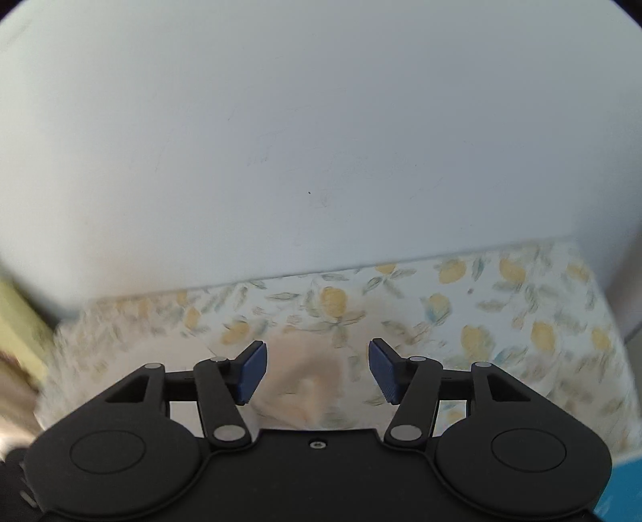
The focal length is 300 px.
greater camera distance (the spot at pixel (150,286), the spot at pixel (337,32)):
the spot at pixel (150,286)
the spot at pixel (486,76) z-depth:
20.2 cm
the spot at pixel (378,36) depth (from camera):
19.2 cm
